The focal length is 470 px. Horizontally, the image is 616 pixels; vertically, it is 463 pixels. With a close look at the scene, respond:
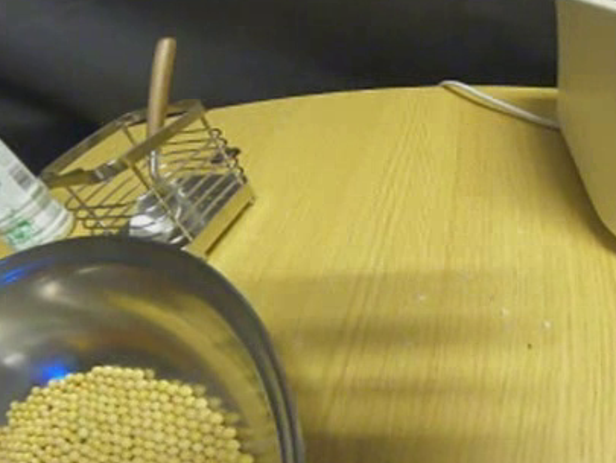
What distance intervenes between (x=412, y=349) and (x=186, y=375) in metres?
0.105

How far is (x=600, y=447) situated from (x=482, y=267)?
0.120 meters

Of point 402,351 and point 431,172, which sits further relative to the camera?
point 431,172

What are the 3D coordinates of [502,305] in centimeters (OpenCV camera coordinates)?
(9.3, 3.6, 20.6)

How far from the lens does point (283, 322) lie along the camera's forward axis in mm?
239

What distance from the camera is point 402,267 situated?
24.4 centimetres

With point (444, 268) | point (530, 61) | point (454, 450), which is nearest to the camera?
point (454, 450)

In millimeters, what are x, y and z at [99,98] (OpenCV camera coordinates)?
(-342, -285, 672)

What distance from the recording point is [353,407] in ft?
0.612

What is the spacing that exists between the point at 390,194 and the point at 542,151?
0.429 ft

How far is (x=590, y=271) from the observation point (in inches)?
8.19

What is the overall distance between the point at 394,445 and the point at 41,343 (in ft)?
0.626

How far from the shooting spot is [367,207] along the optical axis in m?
0.296

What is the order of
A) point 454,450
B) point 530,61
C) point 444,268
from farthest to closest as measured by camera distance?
point 530,61 → point 444,268 → point 454,450

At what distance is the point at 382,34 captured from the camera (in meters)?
0.533

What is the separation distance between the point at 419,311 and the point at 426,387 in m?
0.046

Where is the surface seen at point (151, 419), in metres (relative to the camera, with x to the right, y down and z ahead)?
(-0.073, 0.091, 0.183)

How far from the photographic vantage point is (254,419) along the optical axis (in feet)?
0.545

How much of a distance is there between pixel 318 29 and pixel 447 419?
0.555 metres

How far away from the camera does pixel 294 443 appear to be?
109 mm

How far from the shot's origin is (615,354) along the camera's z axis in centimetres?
16.7

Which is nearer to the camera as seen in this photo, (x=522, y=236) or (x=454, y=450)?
(x=454, y=450)
